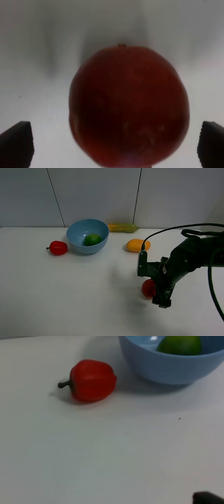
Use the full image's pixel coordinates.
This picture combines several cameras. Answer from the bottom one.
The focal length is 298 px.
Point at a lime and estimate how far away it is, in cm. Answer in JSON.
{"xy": [179, 342], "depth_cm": 47.9}
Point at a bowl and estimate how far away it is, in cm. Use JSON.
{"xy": [162, 366], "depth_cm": 44.8}
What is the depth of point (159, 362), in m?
0.444
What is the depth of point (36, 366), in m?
0.576
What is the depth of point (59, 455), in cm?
43.8
